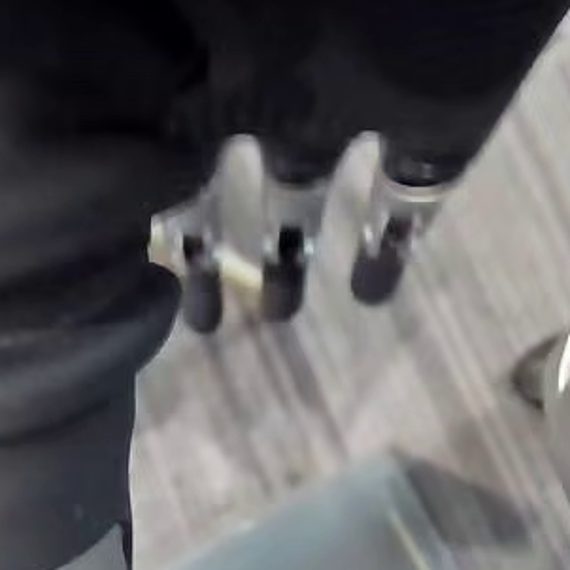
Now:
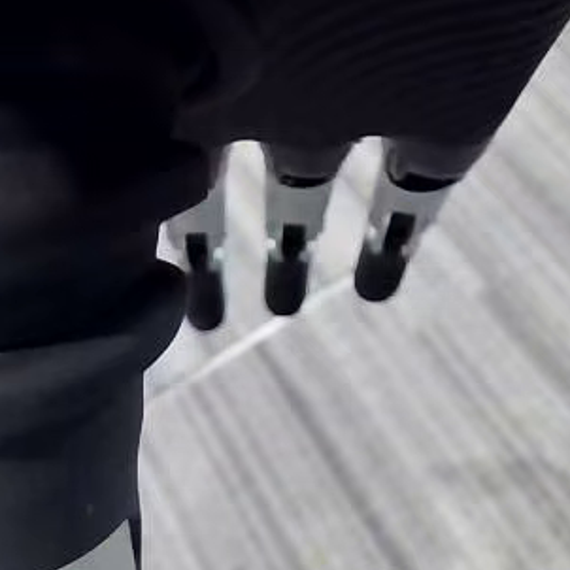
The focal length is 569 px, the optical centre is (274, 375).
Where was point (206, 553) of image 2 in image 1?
out of view
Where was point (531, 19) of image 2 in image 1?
on the gripper
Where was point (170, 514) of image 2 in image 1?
[537, 180]
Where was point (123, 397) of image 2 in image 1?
on the gripper
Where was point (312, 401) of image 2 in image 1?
out of view
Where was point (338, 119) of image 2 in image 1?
on the gripper
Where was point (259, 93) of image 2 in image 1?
on the gripper
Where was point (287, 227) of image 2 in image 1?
on the gripper
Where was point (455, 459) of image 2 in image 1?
out of view
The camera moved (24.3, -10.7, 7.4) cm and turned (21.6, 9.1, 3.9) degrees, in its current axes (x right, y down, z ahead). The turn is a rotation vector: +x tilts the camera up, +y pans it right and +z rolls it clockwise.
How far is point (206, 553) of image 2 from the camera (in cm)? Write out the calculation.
Same point in image 1: out of view, so can't triangulate
Estimated depth ≈ 50.0 cm
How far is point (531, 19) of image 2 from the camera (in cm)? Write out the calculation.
Same point in image 1: it moves with the camera, so can't triangulate
Estimated depth ≈ 6.5 cm
